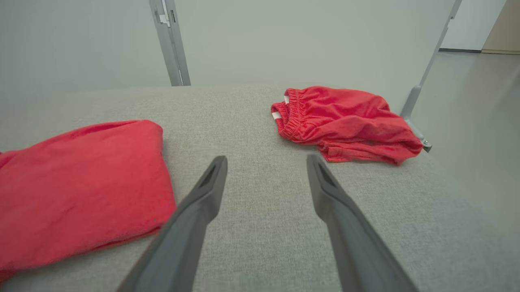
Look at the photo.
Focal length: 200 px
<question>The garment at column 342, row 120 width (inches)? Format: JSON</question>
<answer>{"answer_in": 7.3}</answer>
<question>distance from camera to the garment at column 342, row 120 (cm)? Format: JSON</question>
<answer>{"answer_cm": 25.2}</answer>
